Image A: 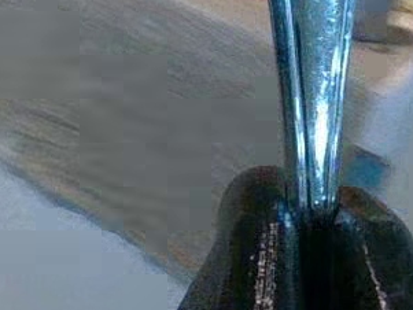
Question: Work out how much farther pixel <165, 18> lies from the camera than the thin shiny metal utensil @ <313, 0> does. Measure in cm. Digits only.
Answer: 26.7

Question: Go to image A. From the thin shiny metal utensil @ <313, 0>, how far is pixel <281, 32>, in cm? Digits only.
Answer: 0.7

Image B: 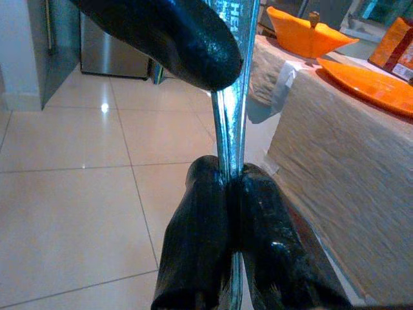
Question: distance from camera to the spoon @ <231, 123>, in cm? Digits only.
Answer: 8.6

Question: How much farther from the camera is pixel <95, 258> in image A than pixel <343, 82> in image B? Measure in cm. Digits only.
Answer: 9.5

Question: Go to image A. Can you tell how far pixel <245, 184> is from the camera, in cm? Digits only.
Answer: 8.7

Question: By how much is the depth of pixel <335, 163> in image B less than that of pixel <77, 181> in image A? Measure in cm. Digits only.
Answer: 7.1

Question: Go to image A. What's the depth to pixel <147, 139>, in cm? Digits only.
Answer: 39.2

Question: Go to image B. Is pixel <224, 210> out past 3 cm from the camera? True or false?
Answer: true

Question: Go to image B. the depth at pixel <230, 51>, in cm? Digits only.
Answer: 6.7

